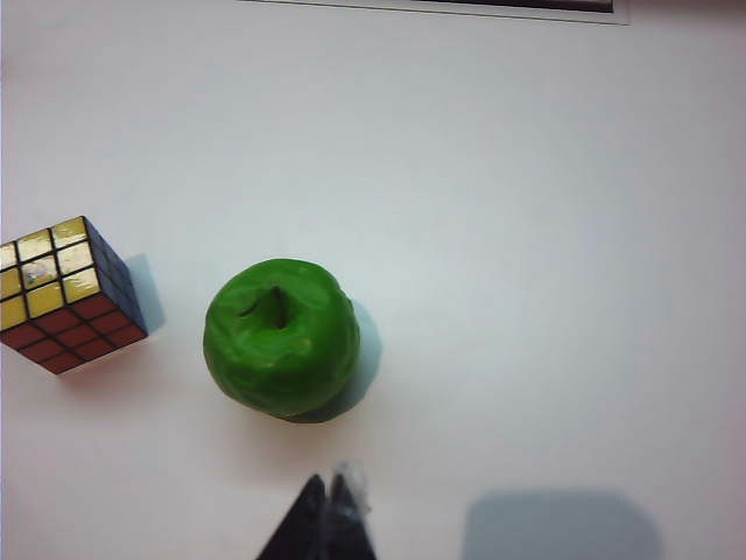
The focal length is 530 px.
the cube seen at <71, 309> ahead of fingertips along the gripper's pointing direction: 16.4 cm
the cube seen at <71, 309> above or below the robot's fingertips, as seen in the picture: above
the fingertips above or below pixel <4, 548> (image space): above
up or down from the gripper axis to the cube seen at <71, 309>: down
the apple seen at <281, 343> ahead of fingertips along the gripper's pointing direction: 13.3 cm
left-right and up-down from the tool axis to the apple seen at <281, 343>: left by 4.0 cm, down by 7.4 cm
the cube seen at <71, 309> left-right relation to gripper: left
